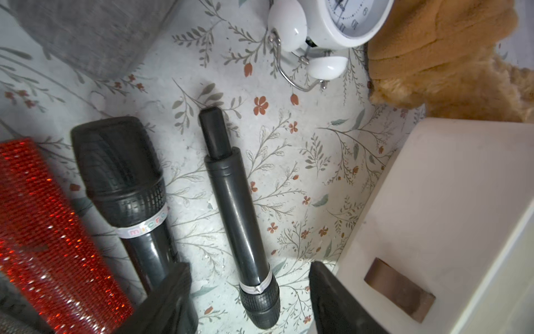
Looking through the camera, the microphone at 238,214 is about 6 inches away.
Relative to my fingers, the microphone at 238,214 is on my left.
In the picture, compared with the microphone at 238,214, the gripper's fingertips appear lower.
